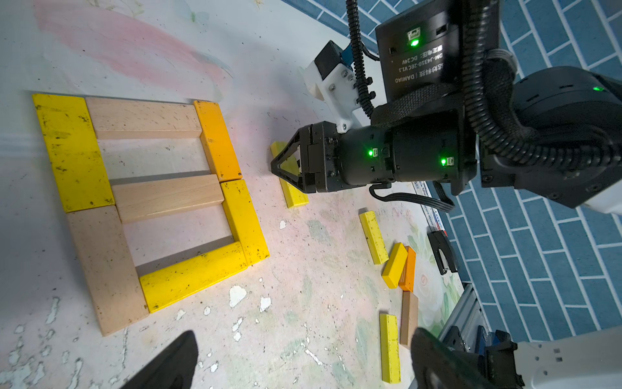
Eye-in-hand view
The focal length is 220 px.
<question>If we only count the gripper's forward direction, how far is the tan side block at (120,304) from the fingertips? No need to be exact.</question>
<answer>Approximately 5 cm</answer>
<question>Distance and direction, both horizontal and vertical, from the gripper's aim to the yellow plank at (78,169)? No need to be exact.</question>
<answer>Left 18 cm; up 4 cm</answer>
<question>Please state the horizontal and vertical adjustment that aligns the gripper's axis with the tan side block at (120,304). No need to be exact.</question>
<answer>Left 14 cm; down 5 cm</answer>
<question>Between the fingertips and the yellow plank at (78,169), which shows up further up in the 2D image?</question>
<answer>The yellow plank at (78,169)</answer>
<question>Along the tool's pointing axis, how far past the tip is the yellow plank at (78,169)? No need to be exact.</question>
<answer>Approximately 10 cm</answer>
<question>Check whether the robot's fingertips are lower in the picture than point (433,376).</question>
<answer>No</answer>
